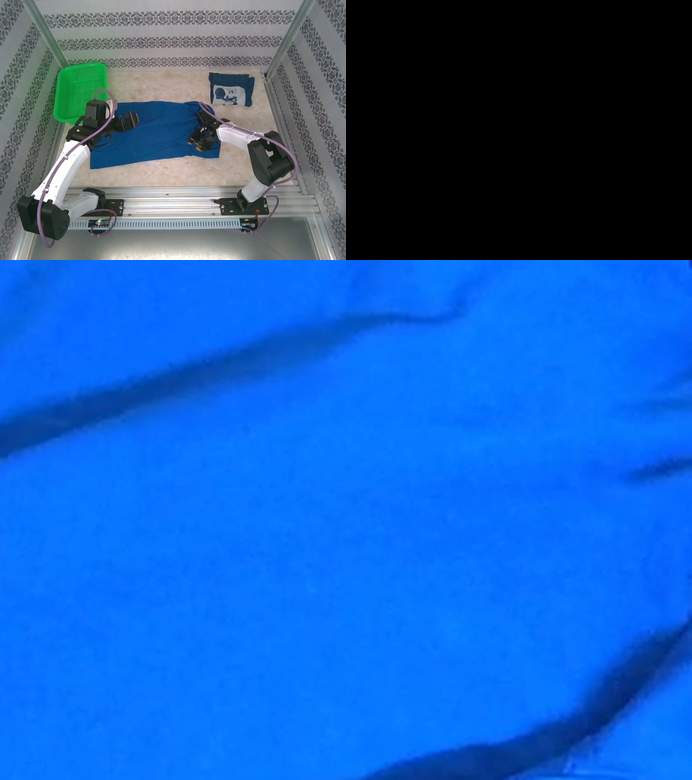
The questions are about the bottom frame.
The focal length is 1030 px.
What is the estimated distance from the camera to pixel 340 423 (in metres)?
0.342

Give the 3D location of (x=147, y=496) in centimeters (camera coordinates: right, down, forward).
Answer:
(-5.9, -0.7, 30.5)

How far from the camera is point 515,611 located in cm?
36.1

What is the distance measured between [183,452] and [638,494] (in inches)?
7.13

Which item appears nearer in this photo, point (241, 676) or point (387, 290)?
point (241, 676)

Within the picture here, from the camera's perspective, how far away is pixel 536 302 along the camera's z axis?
38.6 centimetres

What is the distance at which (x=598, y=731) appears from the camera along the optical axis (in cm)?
36.7

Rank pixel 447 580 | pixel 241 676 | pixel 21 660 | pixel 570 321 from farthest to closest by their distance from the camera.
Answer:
pixel 570 321 → pixel 447 580 → pixel 241 676 → pixel 21 660

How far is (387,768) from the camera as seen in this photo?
0.327 meters

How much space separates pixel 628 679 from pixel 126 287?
0.225m

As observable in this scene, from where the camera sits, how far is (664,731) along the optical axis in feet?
1.238

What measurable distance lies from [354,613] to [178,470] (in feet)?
0.237

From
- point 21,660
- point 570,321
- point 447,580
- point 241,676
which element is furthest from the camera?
point 570,321

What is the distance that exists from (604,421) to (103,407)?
0.194m

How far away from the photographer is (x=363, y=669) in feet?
1.076

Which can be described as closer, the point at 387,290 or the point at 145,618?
the point at 145,618

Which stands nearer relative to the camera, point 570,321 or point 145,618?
point 145,618

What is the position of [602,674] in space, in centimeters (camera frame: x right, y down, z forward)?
(9.2, 5.5, 37.5)

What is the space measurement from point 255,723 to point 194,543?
0.056 m

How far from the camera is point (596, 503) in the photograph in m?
0.386

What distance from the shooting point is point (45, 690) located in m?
0.280

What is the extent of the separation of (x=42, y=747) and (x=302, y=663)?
81mm

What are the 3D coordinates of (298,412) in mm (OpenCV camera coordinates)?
(-15, -35, 335)
